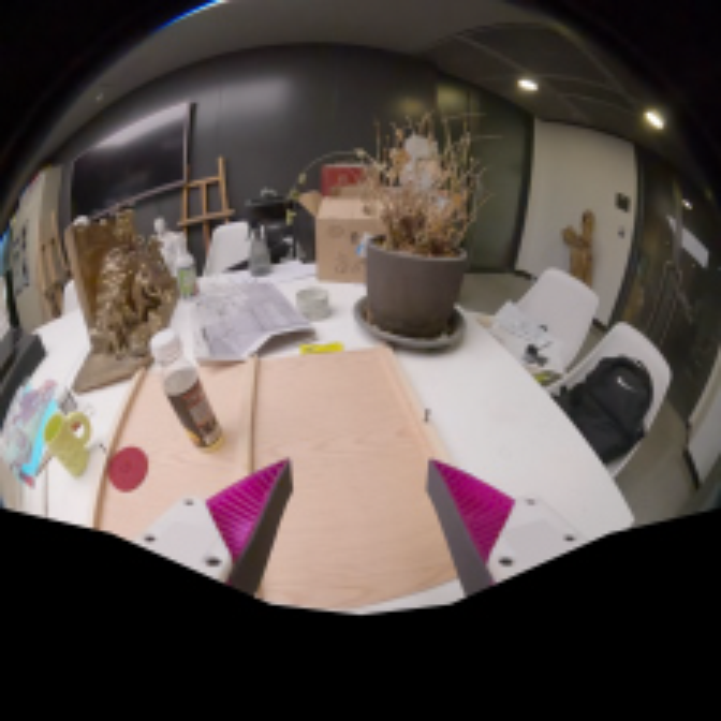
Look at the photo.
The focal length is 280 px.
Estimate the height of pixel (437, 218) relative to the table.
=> 27.5 centimeters
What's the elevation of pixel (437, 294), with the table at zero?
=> 13.1 centimeters
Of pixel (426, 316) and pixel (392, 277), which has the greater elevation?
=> Pixel (392, 277)
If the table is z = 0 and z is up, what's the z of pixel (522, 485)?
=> 0.0 centimeters
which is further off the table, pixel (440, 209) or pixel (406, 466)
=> Pixel (440, 209)
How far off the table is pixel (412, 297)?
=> 12.1 centimeters
